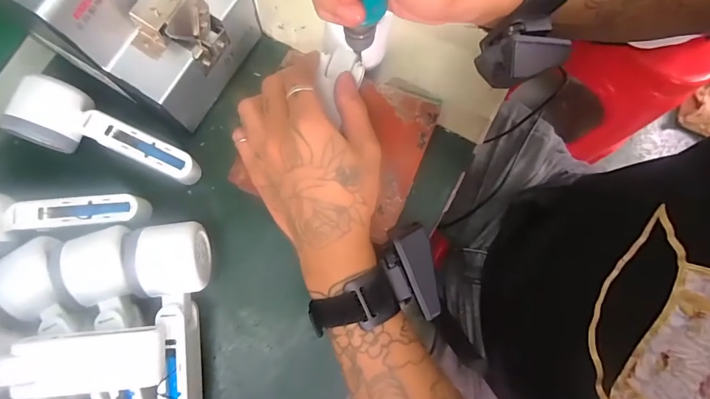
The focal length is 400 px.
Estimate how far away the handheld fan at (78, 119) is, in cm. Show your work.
Edges: (9, 100), (201, 171)
Physical size ≈ 17.6 cm
Apparent size = sqrt((201 - 9)^2 + (171 - 100)^2) = 205 px
Distance from the camera = focal length * physical size / apparent size = 400 * 17.6 / 205 = 34.3 cm
